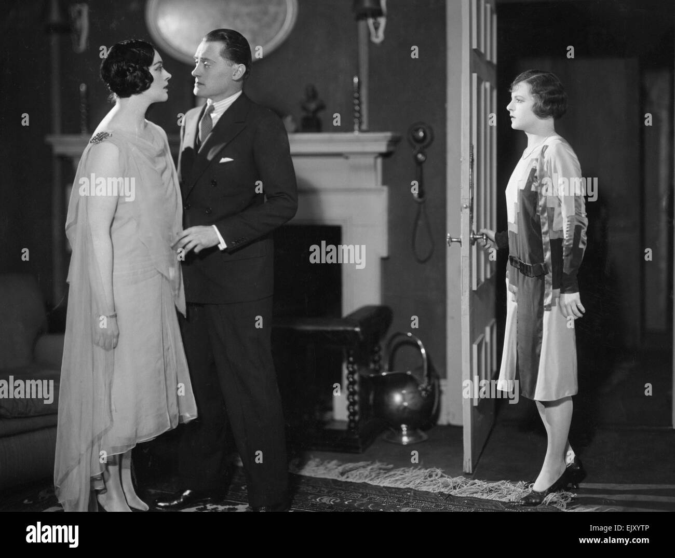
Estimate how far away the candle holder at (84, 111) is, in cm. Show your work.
Edges: (83, 82), (84, 134)
Actual size ≈ 26.6 cm
Size in the image = √((84 - 83)² + (134 - 82)²) = 52 px
Focal length ≈ 780 px
Depth = focal length × actual size / size in the image = 780 × 26.6 / 52 = 399.0 cm
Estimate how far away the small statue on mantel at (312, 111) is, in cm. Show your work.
Edges: (312, 84), (306, 132)
Actual size ≈ 25.2 cm
Size in the image = √((312 - 306)² + (132 - 84)²) = 48 px
Depth = focal length × actual size / size in the image = 780 × 25.2 / 48 = 409.5 cm
